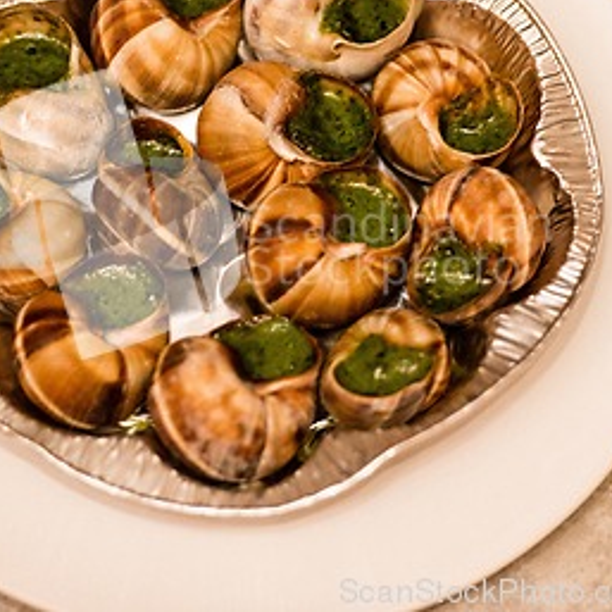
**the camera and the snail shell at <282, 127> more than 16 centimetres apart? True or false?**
true

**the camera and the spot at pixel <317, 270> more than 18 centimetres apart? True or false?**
true

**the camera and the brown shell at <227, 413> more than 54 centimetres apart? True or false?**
false

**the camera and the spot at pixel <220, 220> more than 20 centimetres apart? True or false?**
true

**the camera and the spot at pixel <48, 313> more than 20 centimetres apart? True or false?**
true

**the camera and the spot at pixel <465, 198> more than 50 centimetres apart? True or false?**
false

